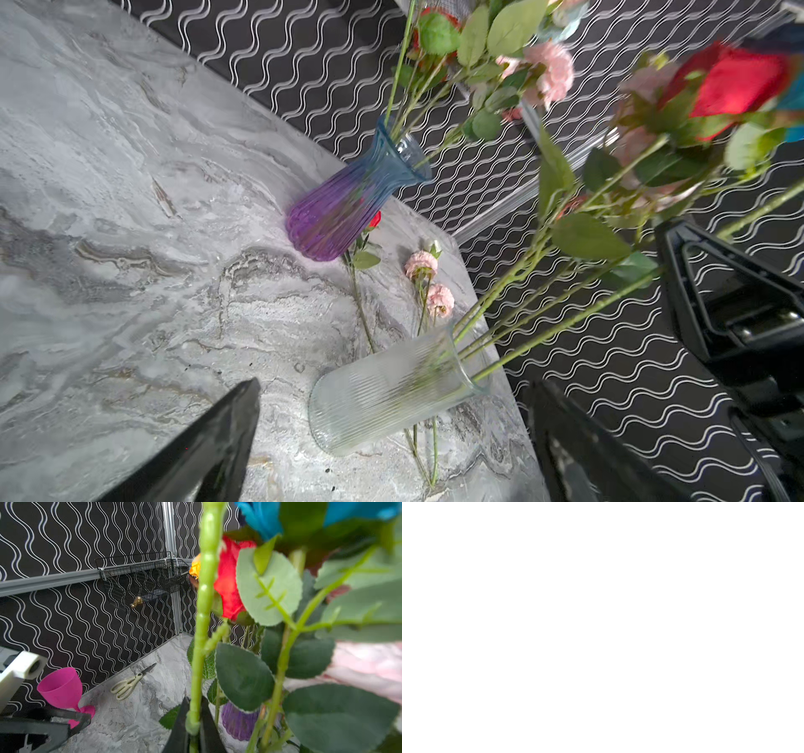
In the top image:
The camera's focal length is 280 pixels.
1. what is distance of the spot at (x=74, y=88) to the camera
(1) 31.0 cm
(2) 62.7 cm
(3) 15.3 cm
(1) 31.0 cm
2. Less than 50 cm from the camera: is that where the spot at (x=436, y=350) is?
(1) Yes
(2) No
(1) Yes
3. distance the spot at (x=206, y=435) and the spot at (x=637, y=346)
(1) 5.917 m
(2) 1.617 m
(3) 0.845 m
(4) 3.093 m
(3) 0.845 m
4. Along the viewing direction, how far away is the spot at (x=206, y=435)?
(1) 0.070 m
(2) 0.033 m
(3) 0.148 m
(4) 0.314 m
(1) 0.070 m
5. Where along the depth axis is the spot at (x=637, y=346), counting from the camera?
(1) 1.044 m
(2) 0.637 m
(2) 0.637 m
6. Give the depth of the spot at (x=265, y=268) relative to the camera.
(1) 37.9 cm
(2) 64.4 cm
(1) 37.9 cm
